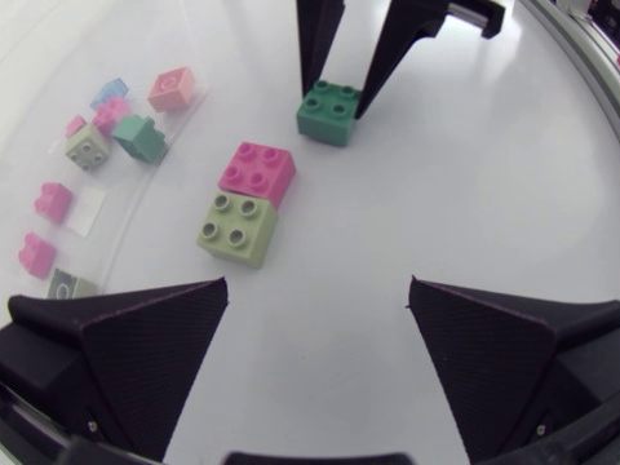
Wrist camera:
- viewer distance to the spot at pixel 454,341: 2.9 inches.
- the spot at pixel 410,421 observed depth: 4.4 inches.
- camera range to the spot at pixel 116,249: 6.7 inches.
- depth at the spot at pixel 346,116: 6.1 inches.
